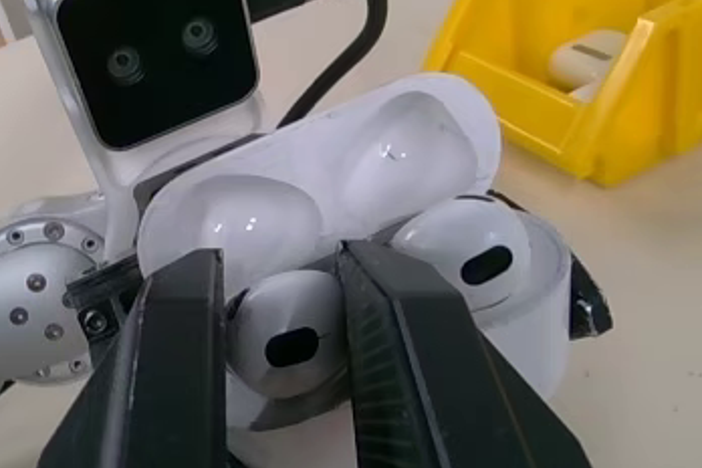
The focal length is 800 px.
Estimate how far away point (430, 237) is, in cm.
10.8
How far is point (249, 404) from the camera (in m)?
0.104
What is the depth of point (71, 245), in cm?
24.2
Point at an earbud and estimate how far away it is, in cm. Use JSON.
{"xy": [473, 237], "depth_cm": 10.7}
